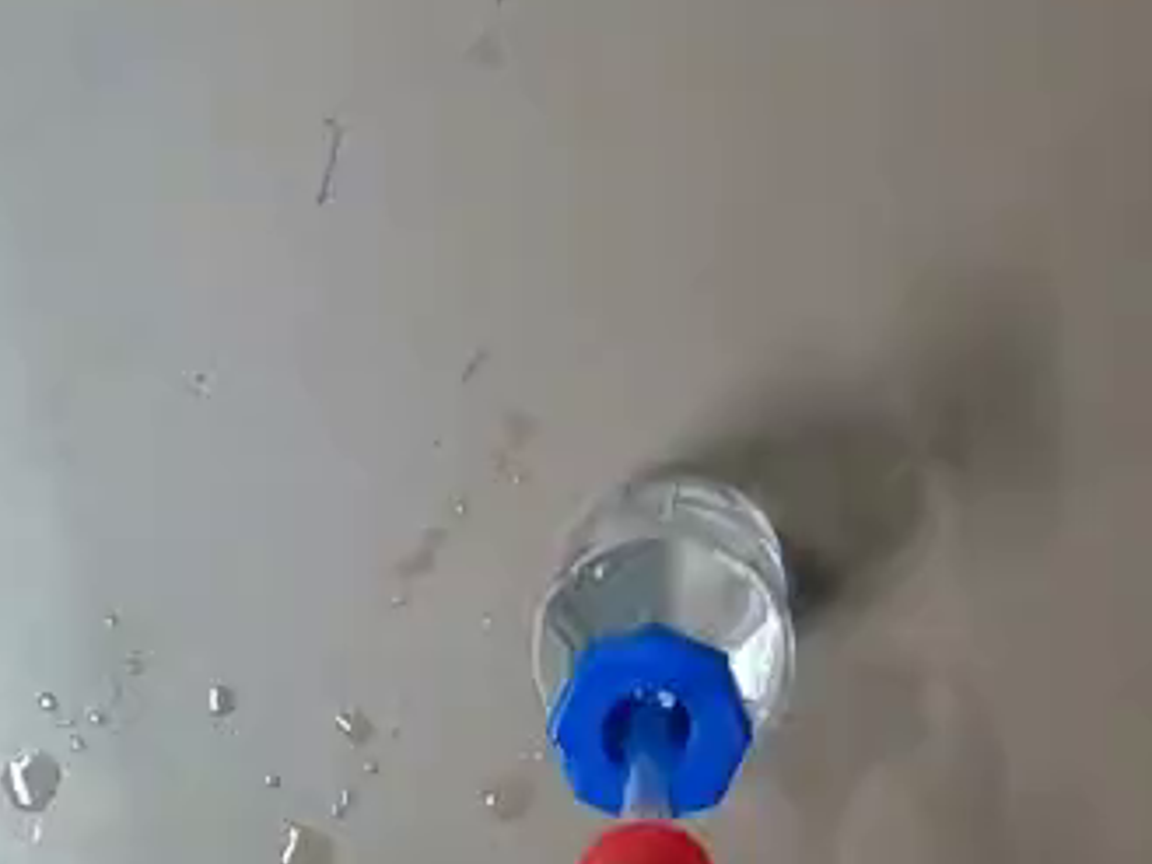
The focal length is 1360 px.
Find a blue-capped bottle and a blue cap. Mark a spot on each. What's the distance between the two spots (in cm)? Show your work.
Blue-capped bottle: pixel (663, 620), depth ~ 26.3 cm
Blue cap: pixel (649, 701), depth ~ 24.4 cm
Gap in the image plane ~ 1.3 cm
Depth gap = 26.3 - 24.4 = 1.9 cm
Total distance = sqrt(gap in the image plane**2 + depth gap**2) = sqrt(1.3**2 + 1.9**2) = 2.3 cm
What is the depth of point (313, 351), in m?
0.33
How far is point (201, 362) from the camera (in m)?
0.33
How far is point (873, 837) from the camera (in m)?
0.36
